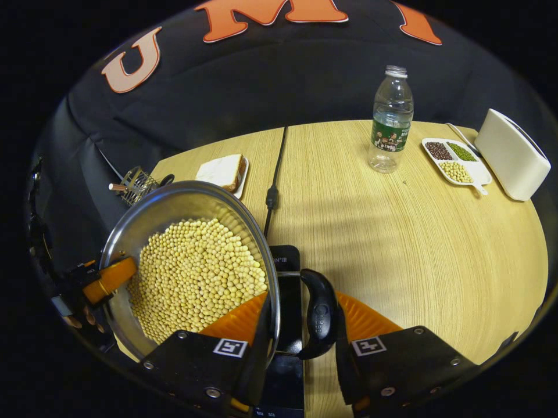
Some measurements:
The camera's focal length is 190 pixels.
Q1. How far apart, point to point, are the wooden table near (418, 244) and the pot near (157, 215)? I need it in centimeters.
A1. 39.1

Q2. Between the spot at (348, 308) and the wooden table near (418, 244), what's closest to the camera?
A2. spot at (348, 308)

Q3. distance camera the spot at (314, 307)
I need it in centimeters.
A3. 11.4

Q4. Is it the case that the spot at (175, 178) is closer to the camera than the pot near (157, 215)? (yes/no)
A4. no

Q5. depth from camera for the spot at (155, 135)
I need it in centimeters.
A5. 53.0

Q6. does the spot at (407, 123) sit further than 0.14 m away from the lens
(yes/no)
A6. yes

